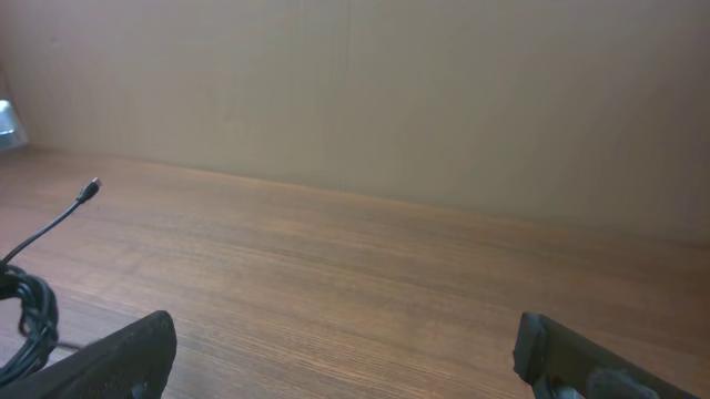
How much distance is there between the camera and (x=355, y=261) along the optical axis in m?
0.462

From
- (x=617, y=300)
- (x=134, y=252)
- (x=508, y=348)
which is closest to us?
(x=508, y=348)

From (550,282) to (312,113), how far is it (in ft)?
1.474

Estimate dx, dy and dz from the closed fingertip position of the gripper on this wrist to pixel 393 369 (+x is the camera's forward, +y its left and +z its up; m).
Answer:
(0.217, -0.037, -0.114)

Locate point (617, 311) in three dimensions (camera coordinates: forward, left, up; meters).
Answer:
(0.385, -0.288, -0.123)

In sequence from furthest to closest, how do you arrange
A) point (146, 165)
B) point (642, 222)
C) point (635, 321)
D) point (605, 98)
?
point (146, 165)
point (642, 222)
point (605, 98)
point (635, 321)

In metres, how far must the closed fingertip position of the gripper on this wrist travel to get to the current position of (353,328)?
0.276

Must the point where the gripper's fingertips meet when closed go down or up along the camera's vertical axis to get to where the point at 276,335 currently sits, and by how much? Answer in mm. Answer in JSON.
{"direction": "down", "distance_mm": 96}

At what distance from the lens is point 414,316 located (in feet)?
1.225

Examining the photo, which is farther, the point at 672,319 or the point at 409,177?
the point at 409,177

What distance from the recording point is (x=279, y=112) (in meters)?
0.655

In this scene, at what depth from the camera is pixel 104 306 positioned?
372 mm

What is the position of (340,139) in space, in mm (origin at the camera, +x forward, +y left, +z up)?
(639, 20, 105)

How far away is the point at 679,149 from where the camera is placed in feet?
1.631

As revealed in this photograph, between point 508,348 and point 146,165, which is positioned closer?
point 508,348

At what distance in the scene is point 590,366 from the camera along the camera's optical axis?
69 millimetres

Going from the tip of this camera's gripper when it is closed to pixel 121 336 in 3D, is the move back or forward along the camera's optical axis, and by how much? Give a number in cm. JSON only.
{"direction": "back", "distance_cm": 2.1}

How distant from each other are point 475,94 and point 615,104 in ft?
0.621

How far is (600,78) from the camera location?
0.494 metres

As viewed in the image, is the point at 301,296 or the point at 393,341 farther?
the point at 301,296

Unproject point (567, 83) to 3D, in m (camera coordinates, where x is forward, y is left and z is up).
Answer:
(0.508, -0.307, 0.163)

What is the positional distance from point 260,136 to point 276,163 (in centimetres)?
5.9

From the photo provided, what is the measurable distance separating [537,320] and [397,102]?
1.753 feet

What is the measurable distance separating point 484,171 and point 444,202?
85mm

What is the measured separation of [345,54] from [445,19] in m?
0.161

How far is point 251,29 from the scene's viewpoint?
0.612 meters

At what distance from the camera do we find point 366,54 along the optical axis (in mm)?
574
